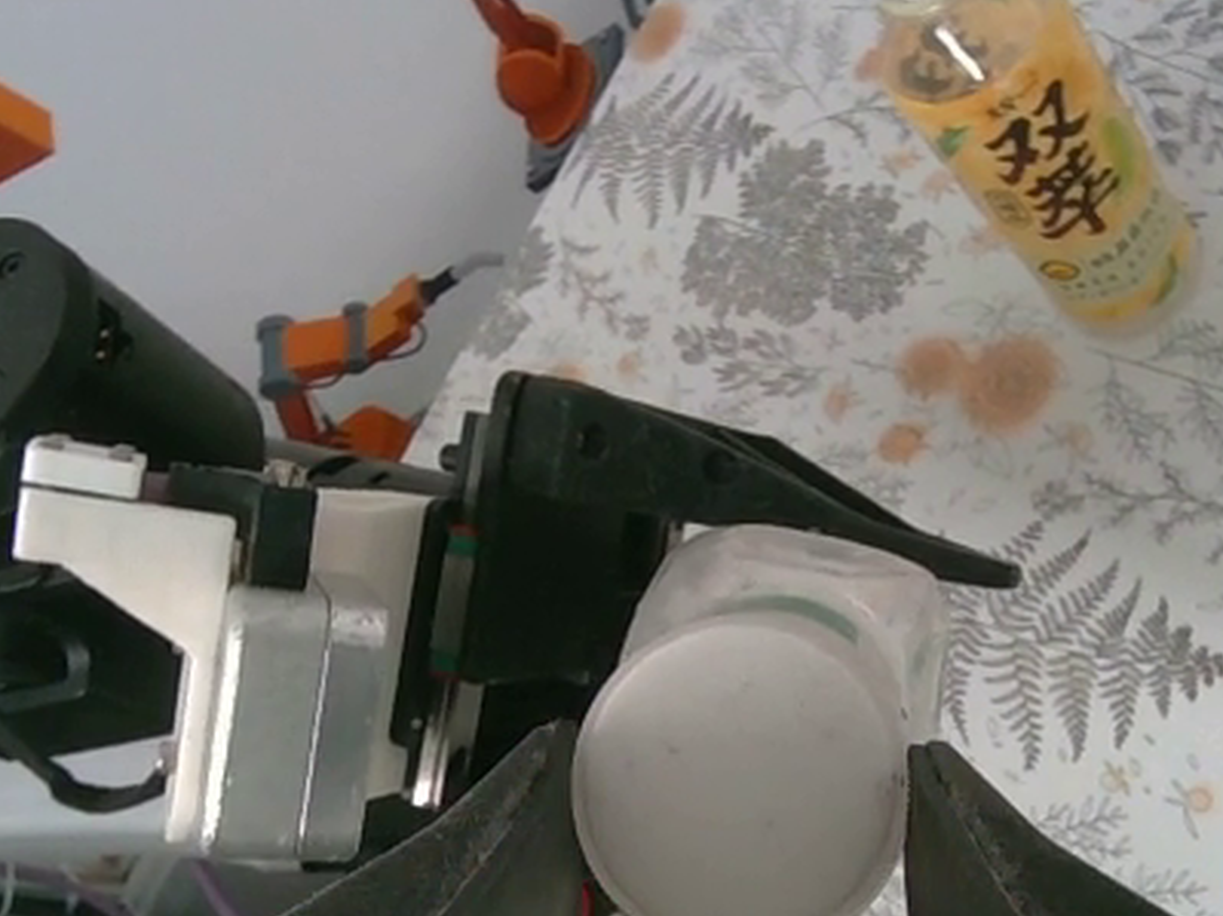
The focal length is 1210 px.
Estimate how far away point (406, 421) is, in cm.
84.4
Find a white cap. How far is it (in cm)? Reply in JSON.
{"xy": [737, 779], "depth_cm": 13.9}
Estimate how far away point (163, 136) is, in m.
0.657
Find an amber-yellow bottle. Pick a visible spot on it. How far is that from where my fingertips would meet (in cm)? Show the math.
Where the fingertips would meet: pixel (745, 760), depth ≈ 14.9 cm
Amber-yellow bottle: pixel (994, 75), depth ≈ 37.2 cm
Forward = object depth - fingertip depth = 37.2 - 14.9 = 22.3 cm
Right of the fingertips ≈ 7.4 cm
Down from the fingertips ≈ -18.3 cm
Straight-line distance = √(forward² + right² + down²) = √(22.3² + 7.4² + (-18.3)²) = 29.8 cm
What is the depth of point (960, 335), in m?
0.560
